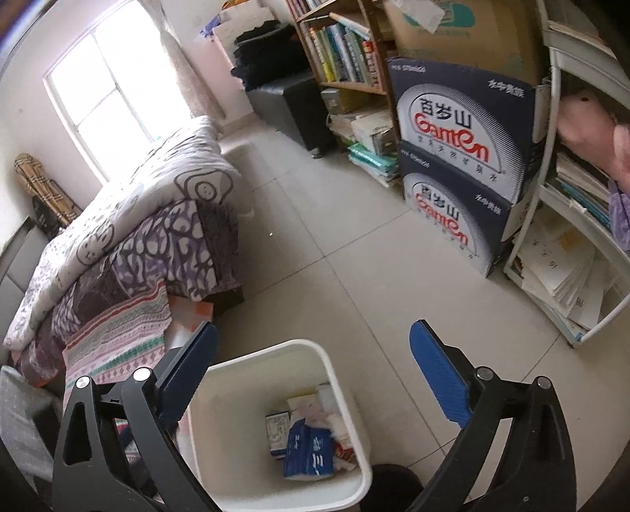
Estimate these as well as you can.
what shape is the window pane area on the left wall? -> It's a rectangle, tilted in this view.
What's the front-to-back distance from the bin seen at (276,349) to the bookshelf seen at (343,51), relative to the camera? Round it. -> About 31 cm further away.
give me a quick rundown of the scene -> Bedroom with a tiled floor, seen from above a pale bin with some litter in it, with two gripper fingers with blue pads in the foreground. A bed with patterned bedding is on the left by a bright window. Shelves of books and papers and stacked cartons are on the right.
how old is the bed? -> Can't tell from a photo.
